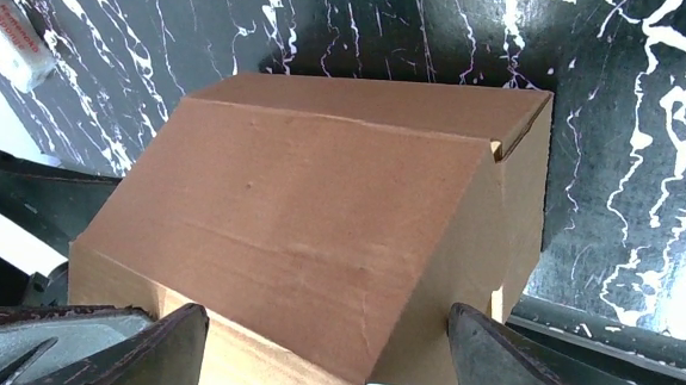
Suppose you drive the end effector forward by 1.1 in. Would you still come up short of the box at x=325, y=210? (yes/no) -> Yes
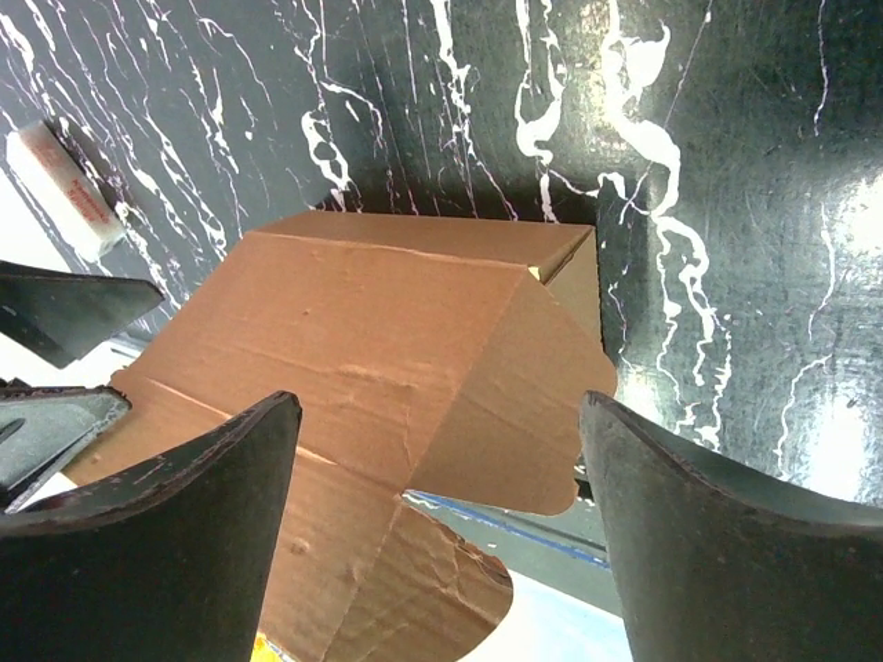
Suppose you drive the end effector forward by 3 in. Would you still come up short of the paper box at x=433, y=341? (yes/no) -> No
